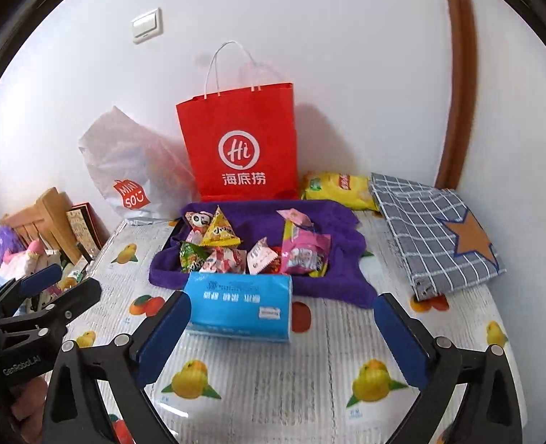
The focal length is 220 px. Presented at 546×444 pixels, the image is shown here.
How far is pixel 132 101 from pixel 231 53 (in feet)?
0.98

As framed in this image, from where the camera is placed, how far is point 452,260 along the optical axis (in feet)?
1.01

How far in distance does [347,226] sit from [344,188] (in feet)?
0.45

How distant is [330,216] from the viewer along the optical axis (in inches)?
16.49

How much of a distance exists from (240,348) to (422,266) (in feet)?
1.04

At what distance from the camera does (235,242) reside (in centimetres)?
37.8

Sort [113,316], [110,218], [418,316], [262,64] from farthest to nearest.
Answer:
1. [110,218]
2. [262,64]
3. [113,316]
4. [418,316]

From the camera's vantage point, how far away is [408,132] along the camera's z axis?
477mm

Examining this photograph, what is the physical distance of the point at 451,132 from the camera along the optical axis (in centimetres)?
42.5

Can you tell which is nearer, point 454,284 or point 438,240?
point 454,284

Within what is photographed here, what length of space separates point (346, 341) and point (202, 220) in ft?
1.05

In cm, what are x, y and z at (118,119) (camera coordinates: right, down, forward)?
(-33.2, -22.2, 35.2)

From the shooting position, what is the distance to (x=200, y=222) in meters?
0.40

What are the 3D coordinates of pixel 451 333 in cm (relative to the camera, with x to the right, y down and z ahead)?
(27.5, 17.0, 22.5)

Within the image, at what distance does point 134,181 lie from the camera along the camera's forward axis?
42.2 cm

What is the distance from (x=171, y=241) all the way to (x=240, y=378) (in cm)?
28.6

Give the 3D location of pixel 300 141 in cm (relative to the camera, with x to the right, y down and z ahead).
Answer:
(6.6, -20.1, 52.3)

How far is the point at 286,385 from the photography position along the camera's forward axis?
0.734 ft

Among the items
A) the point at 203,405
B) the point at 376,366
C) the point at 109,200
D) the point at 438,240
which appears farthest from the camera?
the point at 109,200

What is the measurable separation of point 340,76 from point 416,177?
1.196 feet

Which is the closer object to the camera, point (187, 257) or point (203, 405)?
point (203, 405)

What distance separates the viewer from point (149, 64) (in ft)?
1.29

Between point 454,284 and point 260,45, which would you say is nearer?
point 454,284
